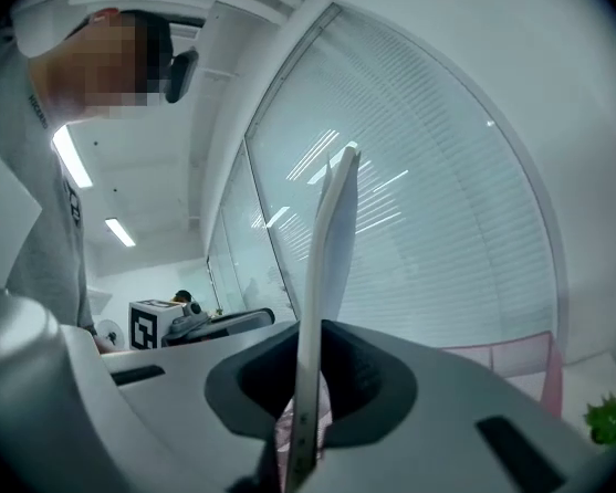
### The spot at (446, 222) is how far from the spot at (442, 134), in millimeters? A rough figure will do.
Just about 229 millimetres.

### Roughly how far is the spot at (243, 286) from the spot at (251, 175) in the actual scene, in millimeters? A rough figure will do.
That's roughly 1133 millimetres.

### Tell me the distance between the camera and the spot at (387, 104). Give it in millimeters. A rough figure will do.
The camera is 382 millimetres from the spot at (387, 104).

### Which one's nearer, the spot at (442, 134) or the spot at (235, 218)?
The spot at (442, 134) is nearer.

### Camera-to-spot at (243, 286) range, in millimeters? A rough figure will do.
Close to 1684 millimetres.

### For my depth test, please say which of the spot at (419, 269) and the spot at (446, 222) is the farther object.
Farther: the spot at (419, 269)

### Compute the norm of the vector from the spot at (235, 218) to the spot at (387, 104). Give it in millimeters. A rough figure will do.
The distance is about 1495 millimetres.

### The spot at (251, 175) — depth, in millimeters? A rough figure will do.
It's about 1089 millimetres away.

